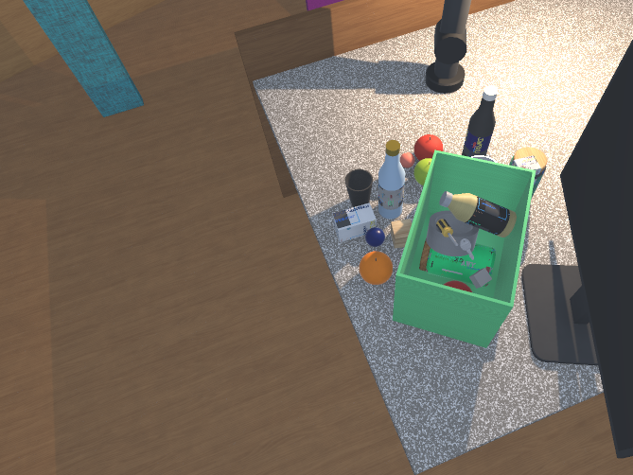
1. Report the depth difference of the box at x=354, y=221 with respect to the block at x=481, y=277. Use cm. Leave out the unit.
15.3
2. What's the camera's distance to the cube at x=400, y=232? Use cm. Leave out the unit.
104.5
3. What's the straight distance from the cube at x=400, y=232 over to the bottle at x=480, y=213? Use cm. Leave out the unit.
20.9
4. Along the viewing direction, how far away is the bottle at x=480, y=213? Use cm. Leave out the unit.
88.3
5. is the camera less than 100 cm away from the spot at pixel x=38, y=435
No.
